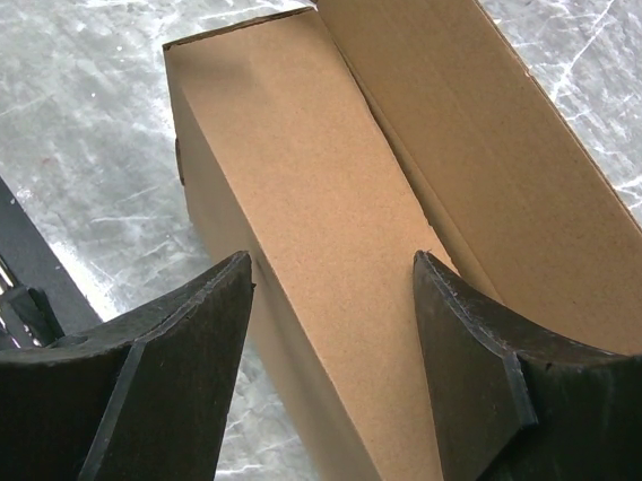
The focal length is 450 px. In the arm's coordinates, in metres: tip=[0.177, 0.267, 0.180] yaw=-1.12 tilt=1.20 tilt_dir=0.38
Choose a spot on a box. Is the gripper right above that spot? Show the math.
Box: pixel (369, 128)
Spot straight below the gripper: (330, 262)
Error right in the image ≈ 0.012 m
Error up in the image ≈ 0.048 m
Image right, in the arm's axes = (cos(yaw), sin(yaw)) = (cos(-1.12), sin(-1.12)) = (0.436, -0.900)
Image up, in the arm's axes = (-sin(yaw), cos(yaw)) = (0.900, 0.436)
Move = error right × image right + error up × image up = 0.012 × (0.436, -0.900) + 0.048 × (0.900, 0.436) = (0.048, 0.010) m
New position = tip + move = (0.177, 0.267) + (0.048, 0.010) = (0.225, 0.277) m
Length of the move = √(0.048² + 0.010²) = 0.049 m
Lined up (within 0.02 m)? 0.049 ≥ 0.02, so no
